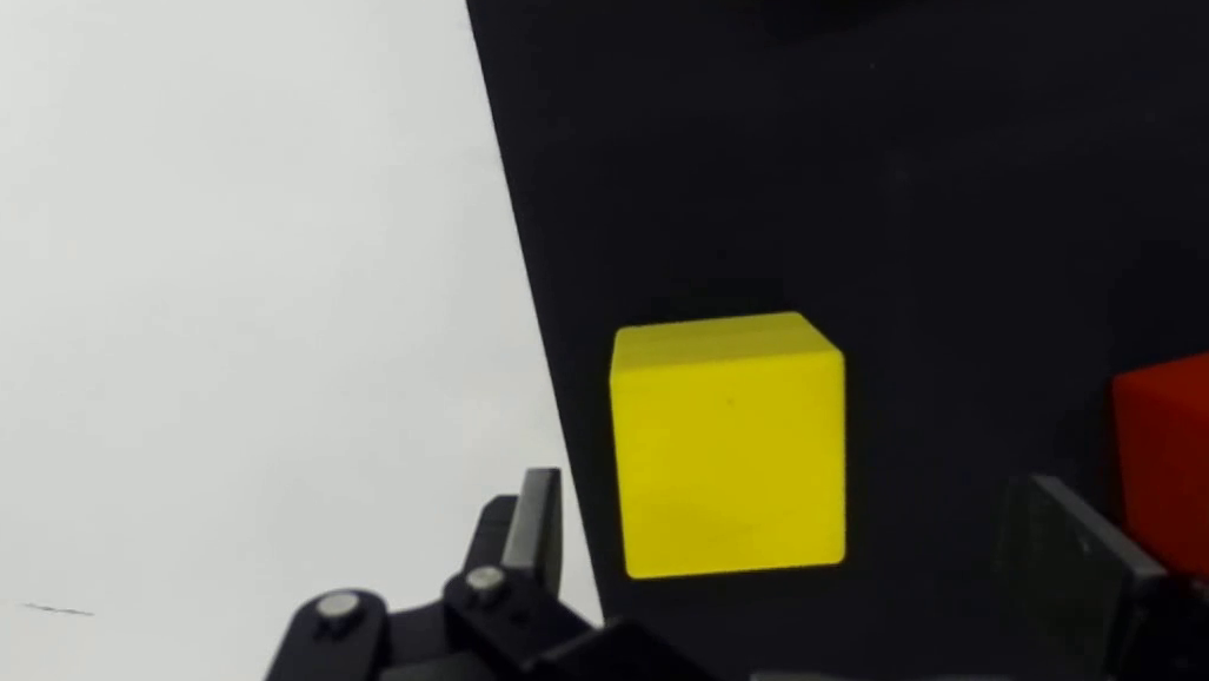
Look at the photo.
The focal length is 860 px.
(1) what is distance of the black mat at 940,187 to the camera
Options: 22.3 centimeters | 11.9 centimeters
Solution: 22.3 centimeters
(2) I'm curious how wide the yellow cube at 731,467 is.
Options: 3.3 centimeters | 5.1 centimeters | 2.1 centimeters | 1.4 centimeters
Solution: 5.1 centimeters
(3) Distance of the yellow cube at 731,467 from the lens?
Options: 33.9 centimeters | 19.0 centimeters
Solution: 19.0 centimeters
